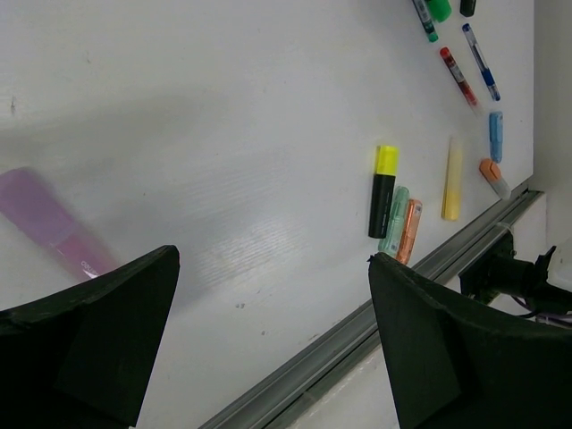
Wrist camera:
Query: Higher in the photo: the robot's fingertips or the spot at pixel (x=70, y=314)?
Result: In the photo, the robot's fingertips appear higher than the spot at pixel (x=70, y=314).
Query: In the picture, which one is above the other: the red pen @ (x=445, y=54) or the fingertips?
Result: The red pen @ (x=445, y=54) appears above the fingertips in the picture.
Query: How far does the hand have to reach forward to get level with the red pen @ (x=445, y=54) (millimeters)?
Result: 373 millimeters ahead.
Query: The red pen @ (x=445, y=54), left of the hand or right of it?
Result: I'd say right.
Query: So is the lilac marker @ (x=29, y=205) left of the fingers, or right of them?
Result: Left, I think.
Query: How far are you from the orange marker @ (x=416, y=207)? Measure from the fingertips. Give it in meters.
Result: About 0.336 meters from the orange marker @ (x=416, y=207).
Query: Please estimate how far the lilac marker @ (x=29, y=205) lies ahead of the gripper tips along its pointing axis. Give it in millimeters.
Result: I'd say 44 millimeters.
